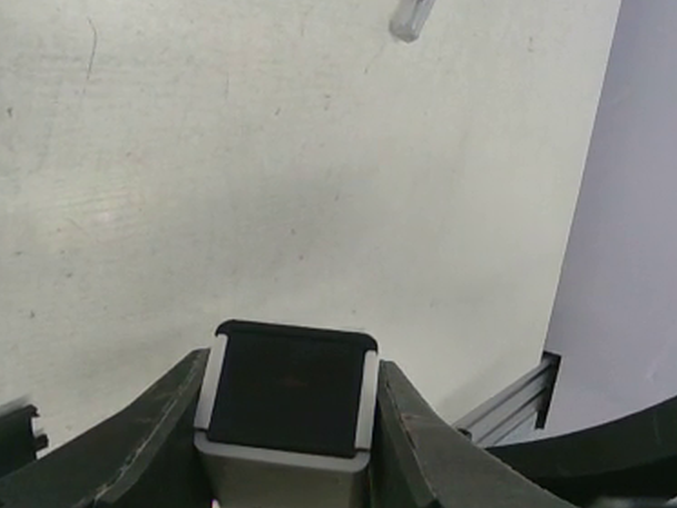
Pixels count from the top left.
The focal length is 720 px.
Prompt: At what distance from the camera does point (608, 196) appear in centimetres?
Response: 73.5

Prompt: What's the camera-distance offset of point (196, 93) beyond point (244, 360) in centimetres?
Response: 17.6

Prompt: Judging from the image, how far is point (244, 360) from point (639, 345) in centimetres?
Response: 70.9

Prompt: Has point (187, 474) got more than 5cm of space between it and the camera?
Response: Yes

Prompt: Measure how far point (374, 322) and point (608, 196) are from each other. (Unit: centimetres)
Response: 38.4

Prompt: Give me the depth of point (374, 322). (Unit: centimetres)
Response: 46.3

